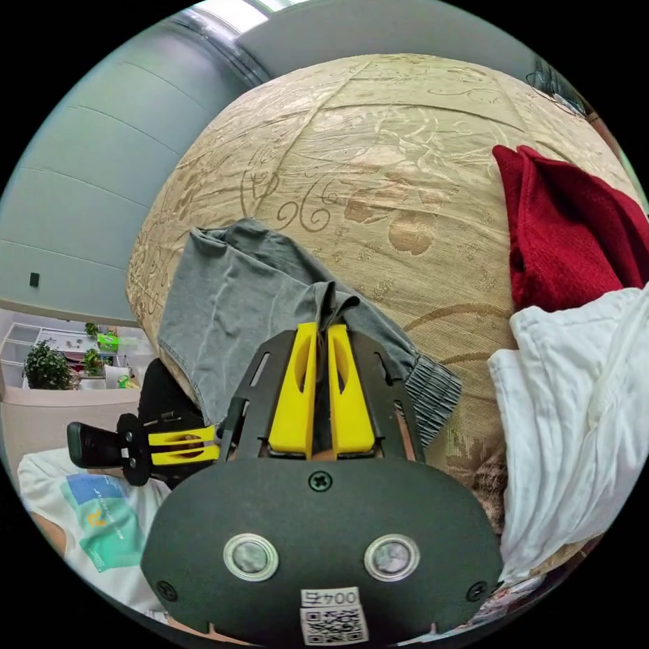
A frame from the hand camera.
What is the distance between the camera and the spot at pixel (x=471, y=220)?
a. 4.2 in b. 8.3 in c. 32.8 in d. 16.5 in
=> b
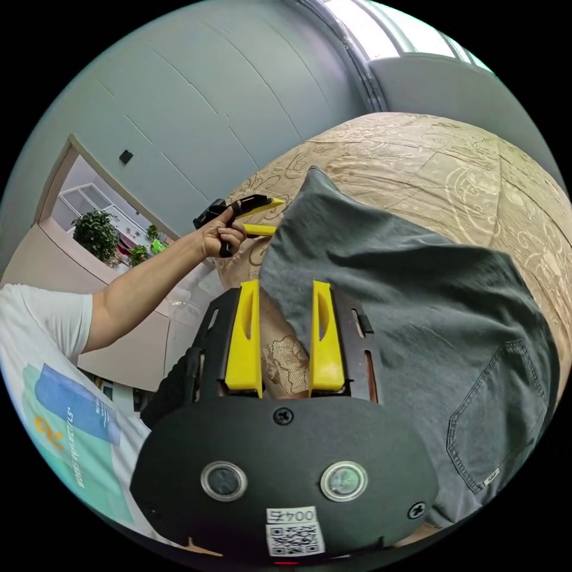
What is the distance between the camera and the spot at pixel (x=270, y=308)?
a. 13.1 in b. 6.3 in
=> a
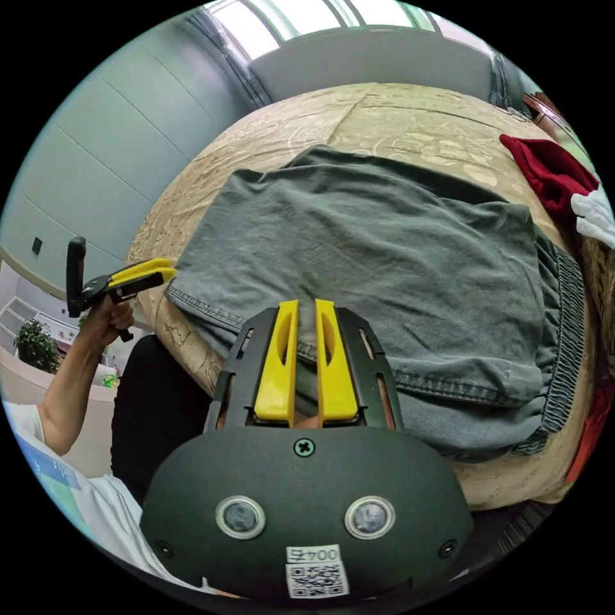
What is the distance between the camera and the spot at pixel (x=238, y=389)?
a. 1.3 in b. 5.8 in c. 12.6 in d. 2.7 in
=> d
